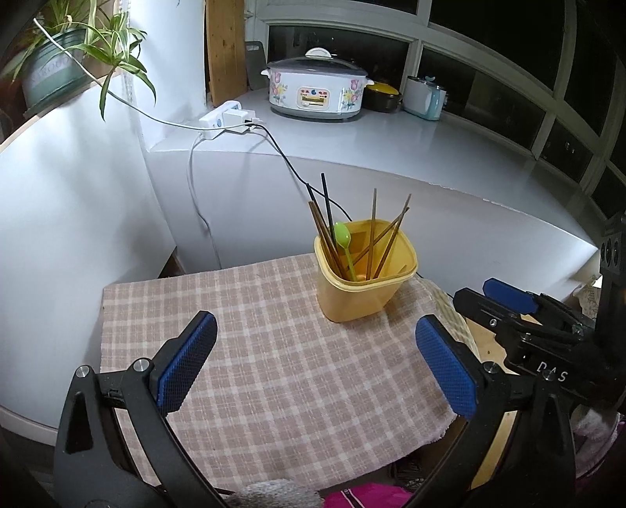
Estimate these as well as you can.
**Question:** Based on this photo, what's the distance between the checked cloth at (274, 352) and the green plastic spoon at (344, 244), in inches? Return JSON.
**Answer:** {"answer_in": 7.9}

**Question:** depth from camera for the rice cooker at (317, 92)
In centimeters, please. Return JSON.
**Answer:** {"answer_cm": 47.2}

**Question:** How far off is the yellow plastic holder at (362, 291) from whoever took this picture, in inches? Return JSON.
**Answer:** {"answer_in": 12.3}

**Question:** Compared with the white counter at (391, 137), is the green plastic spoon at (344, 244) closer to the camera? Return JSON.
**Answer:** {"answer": true}

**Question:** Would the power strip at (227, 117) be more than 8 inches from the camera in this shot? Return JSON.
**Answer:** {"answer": true}

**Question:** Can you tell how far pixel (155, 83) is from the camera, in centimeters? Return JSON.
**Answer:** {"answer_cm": 35.1}

